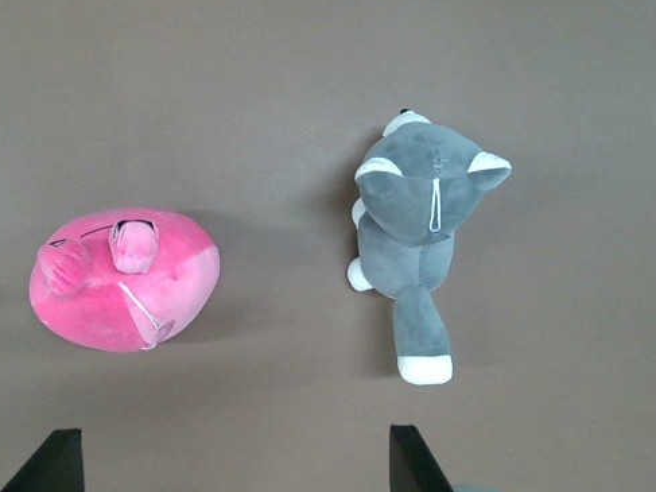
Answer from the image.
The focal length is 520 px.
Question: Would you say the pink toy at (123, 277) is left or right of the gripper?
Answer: Left.

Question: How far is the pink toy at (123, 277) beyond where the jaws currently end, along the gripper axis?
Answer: 0.297 m.

